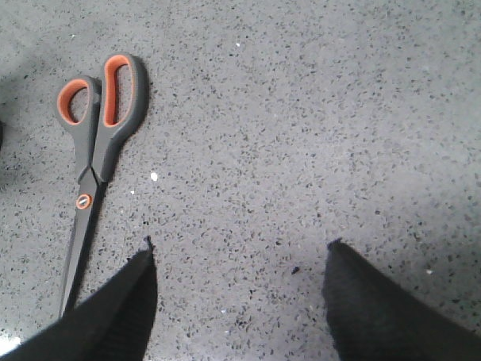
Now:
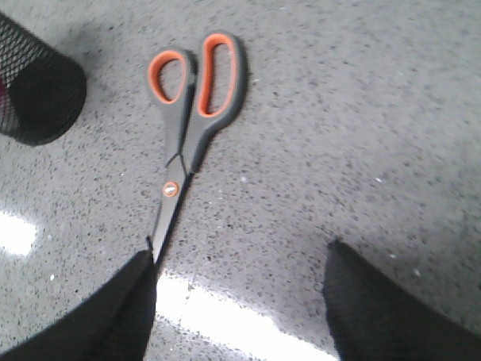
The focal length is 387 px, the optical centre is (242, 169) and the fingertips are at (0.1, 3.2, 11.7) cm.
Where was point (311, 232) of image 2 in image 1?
[220, 206]
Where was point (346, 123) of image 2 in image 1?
[238, 104]
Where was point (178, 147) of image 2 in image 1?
[88, 161]
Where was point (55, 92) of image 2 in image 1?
out of view
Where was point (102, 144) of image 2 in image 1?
[21, 179]
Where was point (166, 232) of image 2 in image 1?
[83, 243]
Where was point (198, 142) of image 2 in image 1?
[106, 151]
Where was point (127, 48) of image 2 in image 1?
[40, 90]
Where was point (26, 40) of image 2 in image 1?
out of view
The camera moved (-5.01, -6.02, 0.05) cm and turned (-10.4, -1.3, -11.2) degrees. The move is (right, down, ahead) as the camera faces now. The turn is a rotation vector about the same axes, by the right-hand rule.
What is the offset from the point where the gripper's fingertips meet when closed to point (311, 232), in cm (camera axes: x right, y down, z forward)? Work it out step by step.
In image 1: (220, 206)
Lens distortion: small
Corrected for the turn = (220, 206) rotated by (10.4, 1.3, 11.2) degrees = (229, 132)
Parallax in y = 132 - 232 = -100 px
Pixels from centre = 132 - 169 = -37 px
Depth = (focal length · move down - pixels from centre · move ahead) / parallax = (387 · (-6.02) - (-37) · 0.05) / (-100) = (-2329.74 - (-1.85)) / (-100) = -2327.89 / (-100) = 23.3 cm
Right of the camera = (x - centre x) · depth / focal length = (311 - 242) · 23.3 / 387 = 4.2 cm
Down from the camera = (y - centre y) · depth / focal length = (232 - 169) · 23.3 / 387 = 3.8 cm
From the fingertips = (right, down, depth) - fingertips = (4.2, 3.8, 23.3) - (0.1, 3.2, 11.7) = (4.1, 0.6, 11.6) cm
Between the fingers? no
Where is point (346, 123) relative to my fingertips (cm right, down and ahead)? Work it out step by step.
In image 1: (238, 104)
Lens distortion: small
Corrected for the turn = (238, 104) rotated by (10.4, 1.3, 11.2) degrees = (267, 30)
Parallax in y = 30 - 123 = -93 px
Pixels from centre = 30 - 169 = -139 px
Depth = (focal length · move down - pixels from centre · move ahead) / parallax = (387 · (-6.02) - (-139) · 0.05) / (-93) = (-2329.74 - (-6.95)) / (-93) = -2322.79 / (-93) = 25.0 cm
Right of the camera = (x - centre x) · depth / focal length = (346 - 242) · 25.0 / 387 = 6.7 cm
Down from the camera = (y - centre y) · depth / focal length = (123 - 169) · 25.0 / 387 = -3.0 cm
From the fingertips = (right, down, depth) - fingertips = (6.7, -3.0, 25.0) - (0.1, 3.2, 11.7) = (6.6, -6.2, 13.3) cm
Between the fingers? no
